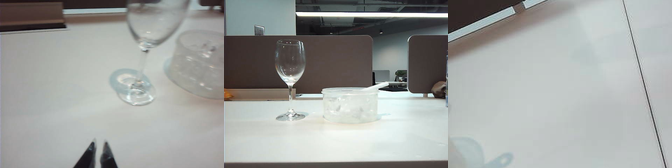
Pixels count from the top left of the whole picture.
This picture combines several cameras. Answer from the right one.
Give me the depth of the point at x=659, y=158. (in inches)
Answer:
About 10.4 inches.
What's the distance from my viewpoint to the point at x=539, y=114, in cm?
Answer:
About 37.9 centimetres from the camera.
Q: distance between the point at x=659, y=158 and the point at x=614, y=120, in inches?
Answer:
Approximately 2.6 inches.
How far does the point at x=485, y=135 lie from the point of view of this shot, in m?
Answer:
Its depth is about 0.388 metres.
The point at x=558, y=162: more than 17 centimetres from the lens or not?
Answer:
Yes.
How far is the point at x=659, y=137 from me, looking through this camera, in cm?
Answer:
Maybe 28.3 centimetres.
